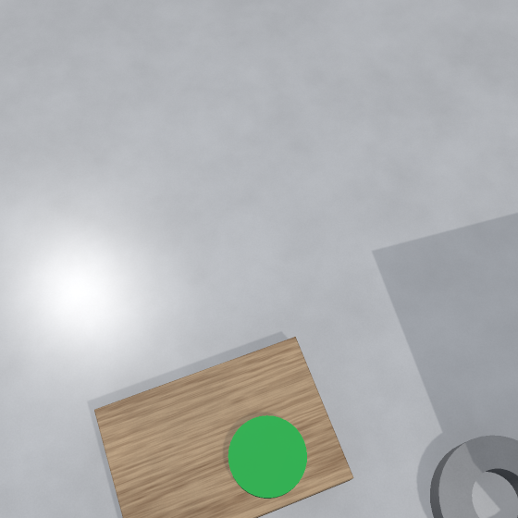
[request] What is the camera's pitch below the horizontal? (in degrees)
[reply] 66
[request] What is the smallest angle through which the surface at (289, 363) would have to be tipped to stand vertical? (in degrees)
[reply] 90
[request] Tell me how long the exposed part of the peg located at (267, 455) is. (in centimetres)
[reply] 0.8
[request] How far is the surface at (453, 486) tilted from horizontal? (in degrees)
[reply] 0
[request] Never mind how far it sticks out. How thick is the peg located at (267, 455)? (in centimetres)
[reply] 4.2
